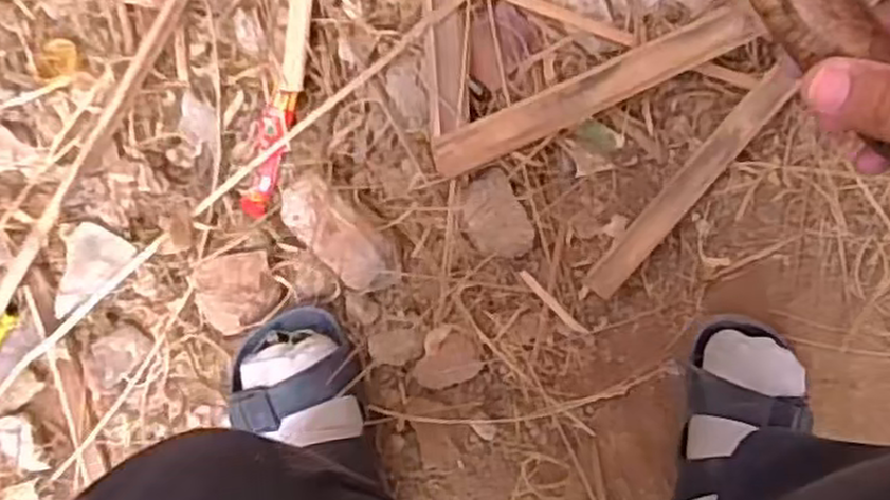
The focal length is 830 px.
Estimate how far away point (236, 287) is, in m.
0.678
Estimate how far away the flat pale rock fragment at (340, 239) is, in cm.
67.2
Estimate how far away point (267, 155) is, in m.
0.677
